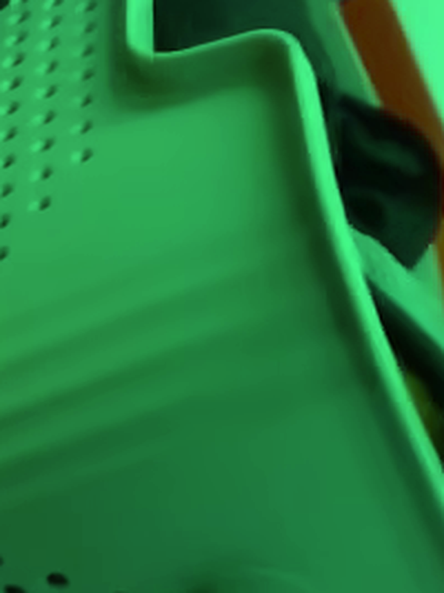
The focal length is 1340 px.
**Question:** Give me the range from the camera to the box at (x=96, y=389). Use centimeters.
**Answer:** 25.8

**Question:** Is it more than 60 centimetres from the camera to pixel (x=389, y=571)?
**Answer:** No

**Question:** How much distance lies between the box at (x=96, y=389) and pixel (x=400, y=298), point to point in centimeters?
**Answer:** 6.8

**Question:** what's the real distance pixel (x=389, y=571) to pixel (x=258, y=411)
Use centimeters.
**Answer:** 4.6

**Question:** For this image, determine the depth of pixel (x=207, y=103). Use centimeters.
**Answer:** 28.1

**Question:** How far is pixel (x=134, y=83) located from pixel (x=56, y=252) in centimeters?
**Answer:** 4.8

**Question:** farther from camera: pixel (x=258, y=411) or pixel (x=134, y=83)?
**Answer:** pixel (x=134, y=83)

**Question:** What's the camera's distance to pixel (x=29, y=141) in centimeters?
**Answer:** 31.0

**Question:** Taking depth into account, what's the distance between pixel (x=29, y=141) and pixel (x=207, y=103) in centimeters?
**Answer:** 5.0

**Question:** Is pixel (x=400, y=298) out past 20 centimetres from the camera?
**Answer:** Yes

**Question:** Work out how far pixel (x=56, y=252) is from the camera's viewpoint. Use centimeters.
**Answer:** 27.8

